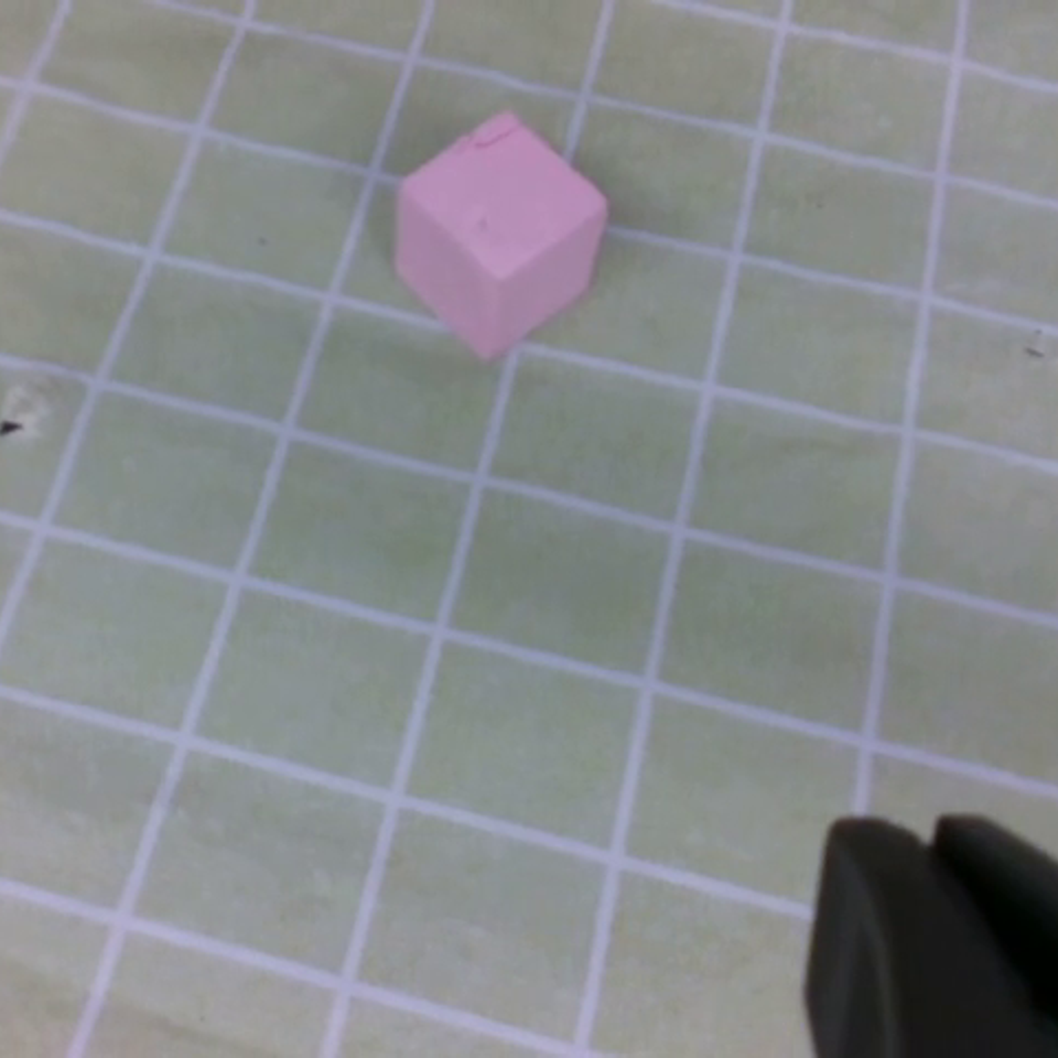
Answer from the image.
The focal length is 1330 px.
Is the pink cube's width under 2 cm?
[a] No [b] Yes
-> [a] No
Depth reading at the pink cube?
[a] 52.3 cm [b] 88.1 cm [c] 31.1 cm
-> [c] 31.1 cm
